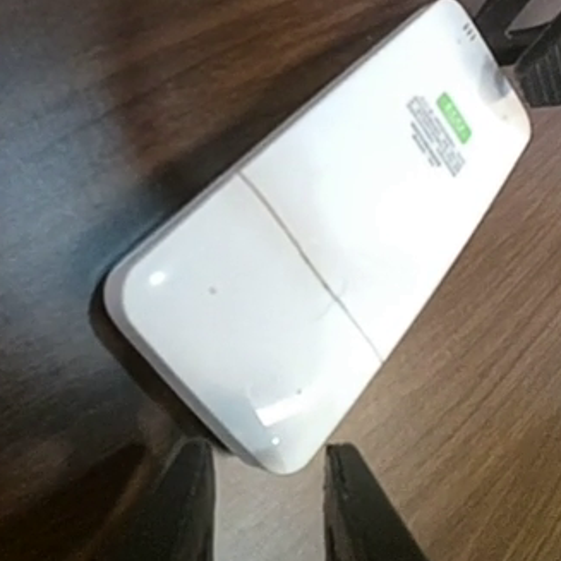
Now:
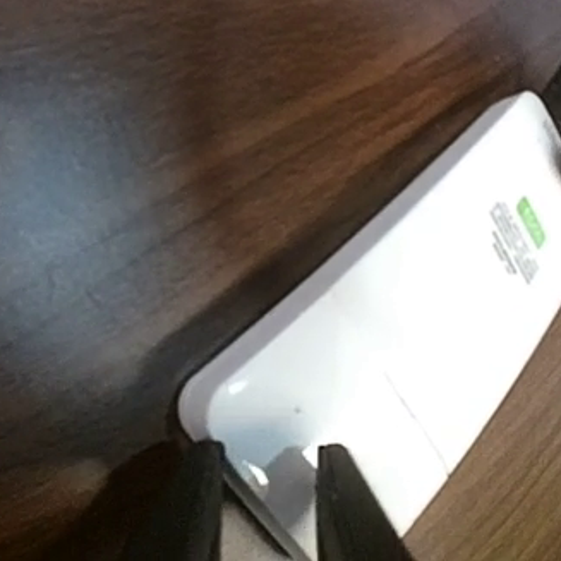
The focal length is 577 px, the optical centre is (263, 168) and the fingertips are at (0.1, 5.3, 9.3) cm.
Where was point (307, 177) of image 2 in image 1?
[234, 72]
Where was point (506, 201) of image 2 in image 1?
[425, 95]
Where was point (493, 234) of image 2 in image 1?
[411, 125]
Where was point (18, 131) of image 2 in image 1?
out of view
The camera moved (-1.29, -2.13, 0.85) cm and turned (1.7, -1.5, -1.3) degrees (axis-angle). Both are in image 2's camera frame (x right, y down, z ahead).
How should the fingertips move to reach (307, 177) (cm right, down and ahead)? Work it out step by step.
In image 1: (234, 72)
Lens distortion: small
With the camera's turn undone = (234, 72) rotated by (-1.7, 1.5, 1.3) degrees = (251, 89)
Shift in y = 89 - 177 = -88 px
Pixels from centre = 89 - 168 = -79 px
Depth = (focal length × move down - pixels from centre × move ahead) / shift = (577 × (-2.13) - (-79) × 0.85) / (-88) = (-1229.01 - (-67.15)) / (-88) = -1161.86 / (-88) = 13.2 cm
Right of the camera = (x - centre x) × depth / focal length = (307 - 263) × 13.2 / 577 = 1.0 cm
Down from the camera = (y - centre y) × depth / focal length = (177 - 168) × 13.2 / 577 = 0.2 cm
Offset = (right, down, depth) - fingertips = (1.0, 0.2, 13.2) - (0.1, 5.3, 9.3) = (0.9, -5.1, 3.9) cm
Between the fingers? no
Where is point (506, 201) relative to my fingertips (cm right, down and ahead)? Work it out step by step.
In image 1: (425, 95)
Lens distortion: noticeable, but triangulation still works here
With the camera's turn undone = (425, 95) rotated by (-1.7, 1.5, 1.3) degrees = (442, 116)
Shift in y = 116 - 201 = -85 px
Pixels from centre = 116 - 168 = -52 px
Depth = (focal length × move down - pixels from centre × move ahead) / shift = (577 × (-2.13) - (-52) × 0.85) / (-85) = (-1229.01 - (-44.2)) / (-85) = -1184.81 / (-85) = 13.9 cm
Right of the camera ≈ 6.3 cm
Down from the camera ≈ 0.9 cm
Offset = (right, down, depth) - fingertips = (6.3, 0.9, 13.9) - (0.1, 5.3, 9.3) = (6.2, -4.4, 4.6) cm
Between the fingers? no
